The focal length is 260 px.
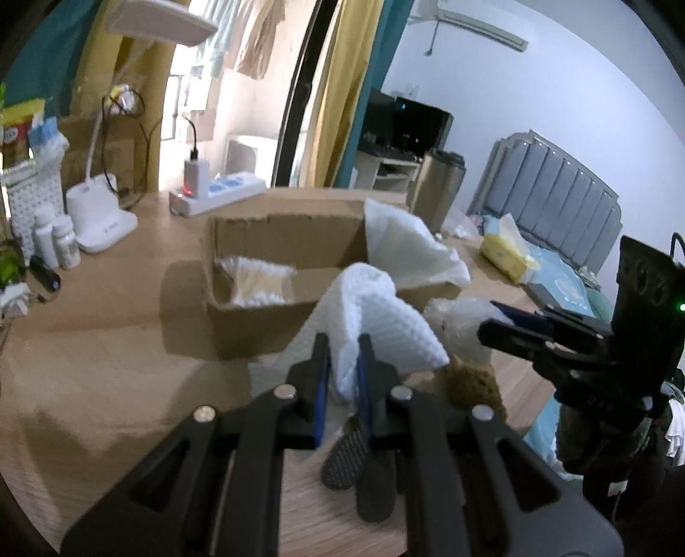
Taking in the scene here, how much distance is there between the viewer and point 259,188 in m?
0.469

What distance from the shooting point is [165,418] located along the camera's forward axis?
133 mm

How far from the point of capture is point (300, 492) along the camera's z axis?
123mm

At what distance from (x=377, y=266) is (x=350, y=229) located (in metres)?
0.055

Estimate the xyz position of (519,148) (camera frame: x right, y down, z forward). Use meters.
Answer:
(1.446, -1.033, 1.569)

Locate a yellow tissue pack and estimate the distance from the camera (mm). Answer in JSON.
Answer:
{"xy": [505, 257], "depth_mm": 437}

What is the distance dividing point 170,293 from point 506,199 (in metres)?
2.307

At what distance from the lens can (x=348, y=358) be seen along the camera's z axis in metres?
0.107

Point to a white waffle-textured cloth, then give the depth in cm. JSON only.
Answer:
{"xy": [376, 317], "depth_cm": 12.3}

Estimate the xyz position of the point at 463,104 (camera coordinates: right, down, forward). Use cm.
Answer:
(99.8, -140.7, 163.0)

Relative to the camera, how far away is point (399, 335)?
121mm

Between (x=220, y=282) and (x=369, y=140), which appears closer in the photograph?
(x=220, y=282)

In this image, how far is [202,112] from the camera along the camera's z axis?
5.912ft

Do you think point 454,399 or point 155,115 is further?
point 155,115

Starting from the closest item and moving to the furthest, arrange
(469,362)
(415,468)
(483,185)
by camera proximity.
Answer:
(415,468) → (469,362) → (483,185)

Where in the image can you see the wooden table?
(85,385)

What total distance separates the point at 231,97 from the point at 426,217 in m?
2.295

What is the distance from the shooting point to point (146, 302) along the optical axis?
0.207 meters

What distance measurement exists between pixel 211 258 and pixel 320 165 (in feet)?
3.023

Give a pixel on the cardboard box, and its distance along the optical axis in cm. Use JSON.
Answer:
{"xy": [256, 321], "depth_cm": 16.8}

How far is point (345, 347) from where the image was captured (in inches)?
4.25
